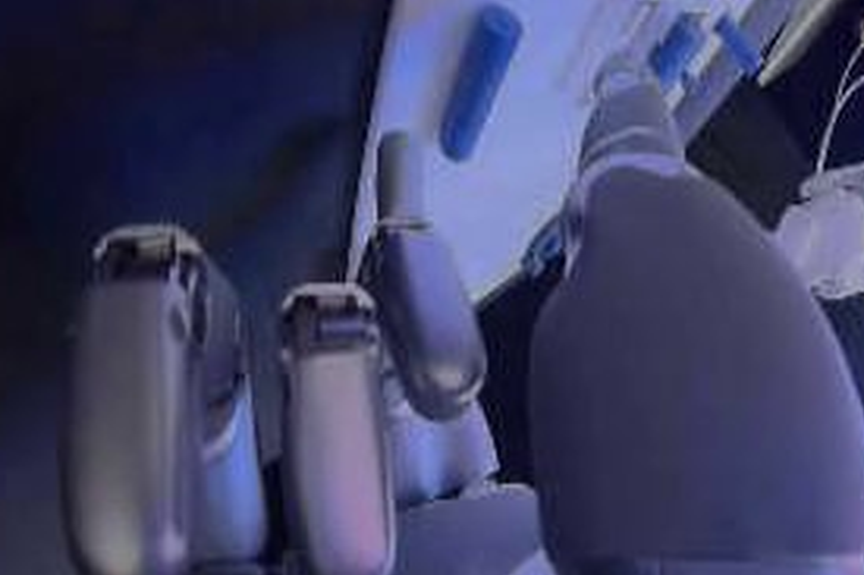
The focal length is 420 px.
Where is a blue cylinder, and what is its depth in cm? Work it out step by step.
Location: (491, 45)
Endpoints: (446, 157), (505, 11)
Apparent size = √((505 − 446)² + (157 − 11)²) = 157 px
Real size ≈ 4.8 cm
Depth = focal length × real size ÷ apparent size = 420 × 4.8 ÷ 157 = 12.8 cm
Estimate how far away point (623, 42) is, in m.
0.183
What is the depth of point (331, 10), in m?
0.095
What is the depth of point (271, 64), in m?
0.094
